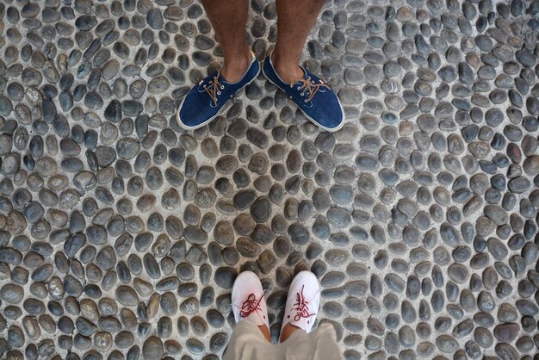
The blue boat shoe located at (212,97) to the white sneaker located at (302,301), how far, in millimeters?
approximately 662 mm

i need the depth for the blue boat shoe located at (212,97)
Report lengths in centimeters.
approximately 229.6 cm

